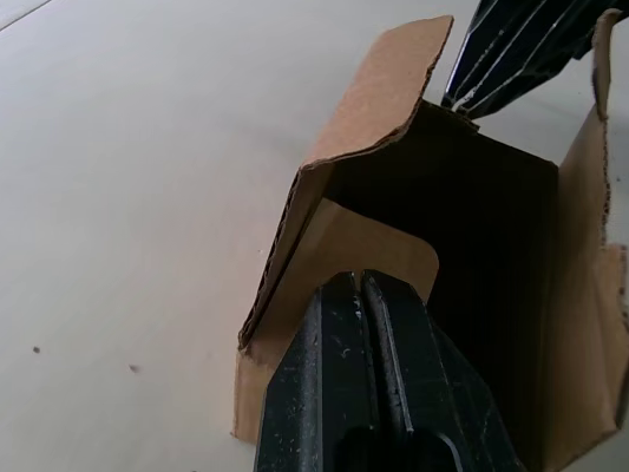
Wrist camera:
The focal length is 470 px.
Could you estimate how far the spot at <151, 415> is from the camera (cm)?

13

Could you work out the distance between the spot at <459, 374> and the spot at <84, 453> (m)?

0.11

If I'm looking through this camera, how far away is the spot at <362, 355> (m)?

0.06

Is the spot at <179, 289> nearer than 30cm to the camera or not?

Yep

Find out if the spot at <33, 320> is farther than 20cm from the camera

Nope

